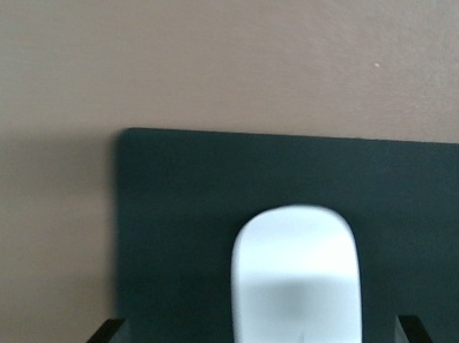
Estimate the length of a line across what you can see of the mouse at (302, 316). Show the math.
Actual size ≈ 6.1 cm
Endpoints: (233, 320), (361, 313)
Size in the image = sqrt((361 - 233)^2 + (320 - 313)^2) = 128 px
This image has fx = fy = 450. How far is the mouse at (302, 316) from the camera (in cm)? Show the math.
Depth = focal length * actual size / size in the image = 450 * 6.1 / 128 = 21.4 cm
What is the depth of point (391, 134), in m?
0.221
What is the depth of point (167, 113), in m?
0.215
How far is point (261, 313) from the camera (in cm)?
21.0
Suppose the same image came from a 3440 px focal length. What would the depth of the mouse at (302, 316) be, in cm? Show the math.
Depth = focal length * actual size / size in the image = 3440 * 6.1 / 128 = 163.9 cm
